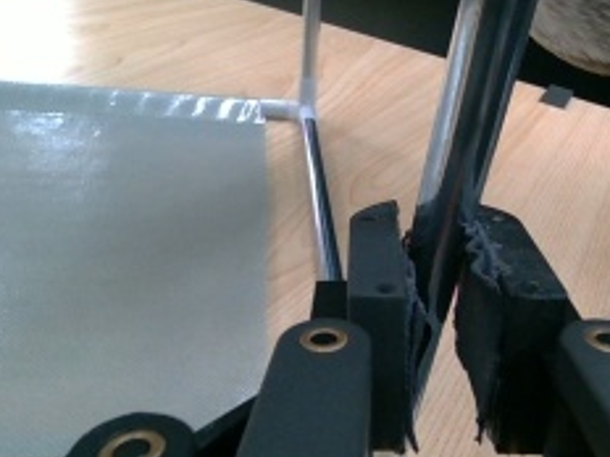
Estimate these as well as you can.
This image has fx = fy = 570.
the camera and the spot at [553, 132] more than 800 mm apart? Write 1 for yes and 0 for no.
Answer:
0
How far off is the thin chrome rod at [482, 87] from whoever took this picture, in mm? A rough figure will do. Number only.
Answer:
84
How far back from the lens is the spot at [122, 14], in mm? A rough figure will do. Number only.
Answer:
506
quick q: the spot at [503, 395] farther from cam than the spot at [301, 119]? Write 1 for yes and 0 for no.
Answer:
0
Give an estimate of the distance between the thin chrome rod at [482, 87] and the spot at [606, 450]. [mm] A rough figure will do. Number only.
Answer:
53
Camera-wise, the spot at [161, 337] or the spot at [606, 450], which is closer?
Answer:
spot at [606, 450]
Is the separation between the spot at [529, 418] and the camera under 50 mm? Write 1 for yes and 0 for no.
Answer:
0
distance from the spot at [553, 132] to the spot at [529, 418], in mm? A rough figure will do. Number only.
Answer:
349
